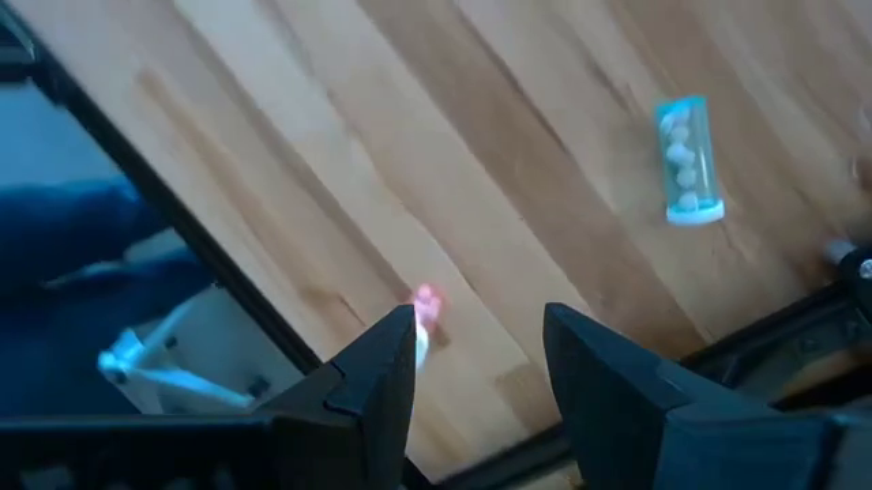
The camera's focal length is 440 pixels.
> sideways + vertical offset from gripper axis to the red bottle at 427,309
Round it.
The sideways and vertical offset from the gripper's axis to the red bottle at 427,309 is 2 centimeters to the left and 9 centimeters down.
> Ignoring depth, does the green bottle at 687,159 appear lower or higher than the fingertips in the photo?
In the photo, the green bottle at 687,159 appears higher than the fingertips.
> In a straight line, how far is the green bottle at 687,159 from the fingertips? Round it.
Straight-line range from the fingertips to the green bottle at 687,159: 18 centimeters.
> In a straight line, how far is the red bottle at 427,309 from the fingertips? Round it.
Straight-line range from the fingertips to the red bottle at 427,309: 19 centimeters.
